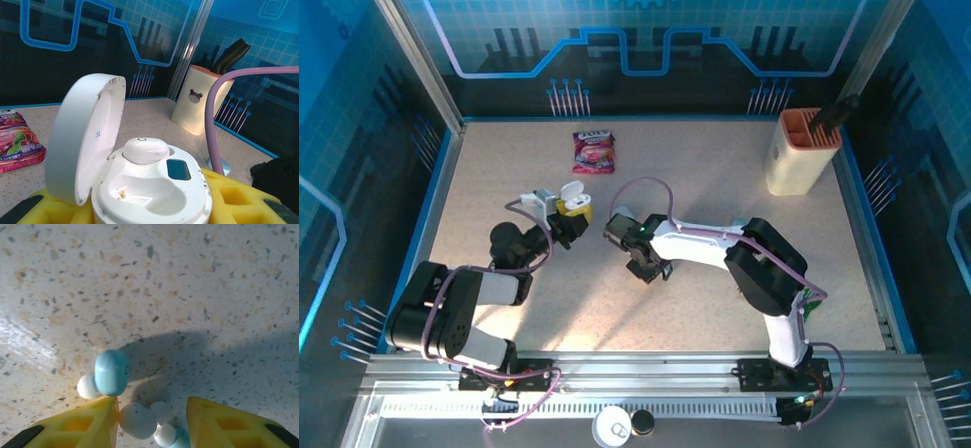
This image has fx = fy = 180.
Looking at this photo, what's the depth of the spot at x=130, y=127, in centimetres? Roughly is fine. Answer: 52
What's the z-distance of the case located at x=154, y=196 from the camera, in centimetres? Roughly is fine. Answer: 6
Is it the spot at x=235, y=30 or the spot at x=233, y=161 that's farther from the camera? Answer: spot at x=235, y=30
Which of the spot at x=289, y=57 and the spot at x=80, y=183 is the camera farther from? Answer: spot at x=289, y=57
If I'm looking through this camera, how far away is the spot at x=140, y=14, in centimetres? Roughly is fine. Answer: 60
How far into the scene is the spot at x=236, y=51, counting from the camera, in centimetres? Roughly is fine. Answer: 55
